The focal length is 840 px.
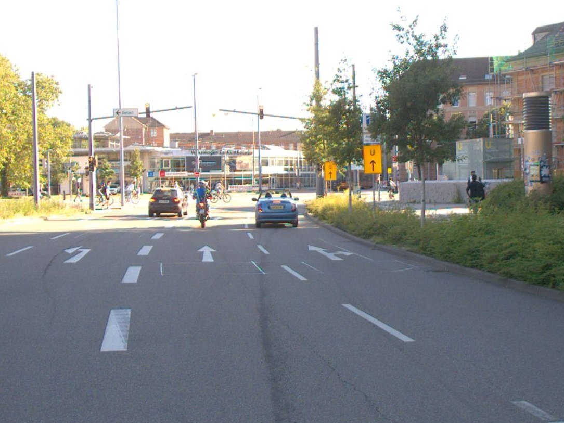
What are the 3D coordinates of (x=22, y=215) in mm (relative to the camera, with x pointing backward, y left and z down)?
(-36167, 11050, 151)

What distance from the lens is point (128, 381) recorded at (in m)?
6.72

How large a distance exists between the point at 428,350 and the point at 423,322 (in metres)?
1.79

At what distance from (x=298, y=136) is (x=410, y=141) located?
77.3 ft

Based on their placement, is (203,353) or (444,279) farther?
(444,279)

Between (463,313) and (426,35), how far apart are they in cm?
1168

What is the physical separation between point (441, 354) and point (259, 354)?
1.73 m

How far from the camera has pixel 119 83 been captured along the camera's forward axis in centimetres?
5791

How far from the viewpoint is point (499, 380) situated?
682cm

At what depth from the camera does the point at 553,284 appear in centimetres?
1225

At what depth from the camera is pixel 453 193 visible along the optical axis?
5133 centimetres

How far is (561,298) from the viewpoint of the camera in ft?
38.4

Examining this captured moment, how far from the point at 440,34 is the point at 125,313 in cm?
1214

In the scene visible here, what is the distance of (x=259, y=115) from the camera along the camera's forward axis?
169ft

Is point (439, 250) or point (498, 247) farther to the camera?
point (439, 250)

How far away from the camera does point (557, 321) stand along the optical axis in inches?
385

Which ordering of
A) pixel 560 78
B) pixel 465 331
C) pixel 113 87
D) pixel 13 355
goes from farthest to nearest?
pixel 560 78
pixel 113 87
pixel 465 331
pixel 13 355

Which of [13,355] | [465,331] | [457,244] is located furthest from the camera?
[457,244]

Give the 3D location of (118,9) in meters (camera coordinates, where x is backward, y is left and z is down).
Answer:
(-57.78, 11.26, -13.23)

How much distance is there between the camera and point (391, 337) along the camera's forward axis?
8880 millimetres

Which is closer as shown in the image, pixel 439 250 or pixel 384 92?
pixel 439 250

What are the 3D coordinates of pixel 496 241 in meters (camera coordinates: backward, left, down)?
(-14.54, -3.74, 0.50)

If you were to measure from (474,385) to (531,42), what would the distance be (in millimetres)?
69434
